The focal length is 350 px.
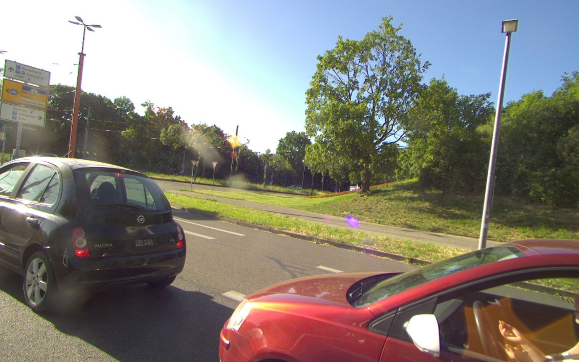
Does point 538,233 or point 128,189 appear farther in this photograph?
point 538,233

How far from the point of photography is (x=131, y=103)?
239 feet

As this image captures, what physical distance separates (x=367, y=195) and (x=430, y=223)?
727 centimetres

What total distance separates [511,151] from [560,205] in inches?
146

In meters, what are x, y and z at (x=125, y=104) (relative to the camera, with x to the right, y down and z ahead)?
(-35.23, -15.80, 73.61)

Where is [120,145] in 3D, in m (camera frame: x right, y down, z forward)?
(-35.02, -7.14, 70.86)

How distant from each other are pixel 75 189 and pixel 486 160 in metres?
21.5

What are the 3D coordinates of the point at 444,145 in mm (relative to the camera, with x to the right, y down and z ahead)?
(10034, -2191, 22854)

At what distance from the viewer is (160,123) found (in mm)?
73268

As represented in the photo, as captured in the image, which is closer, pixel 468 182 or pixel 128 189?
pixel 128 189

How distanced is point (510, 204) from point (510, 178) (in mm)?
1581

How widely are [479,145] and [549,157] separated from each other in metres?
3.28

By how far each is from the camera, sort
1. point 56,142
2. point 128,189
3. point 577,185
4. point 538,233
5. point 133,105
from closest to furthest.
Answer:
point 128,189 < point 538,233 < point 577,185 < point 56,142 < point 133,105

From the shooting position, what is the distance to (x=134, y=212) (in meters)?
3.81

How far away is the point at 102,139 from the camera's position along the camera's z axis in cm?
6587

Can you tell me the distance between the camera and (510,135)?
1925 centimetres

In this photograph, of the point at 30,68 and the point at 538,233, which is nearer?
the point at 538,233

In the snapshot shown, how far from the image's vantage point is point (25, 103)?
1976 cm

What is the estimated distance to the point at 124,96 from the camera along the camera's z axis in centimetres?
7442

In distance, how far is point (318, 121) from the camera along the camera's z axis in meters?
21.7

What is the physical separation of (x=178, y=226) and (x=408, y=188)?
69.1ft

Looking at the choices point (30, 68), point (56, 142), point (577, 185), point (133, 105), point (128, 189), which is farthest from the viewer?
point (133, 105)

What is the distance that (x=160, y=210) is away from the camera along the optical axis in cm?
421
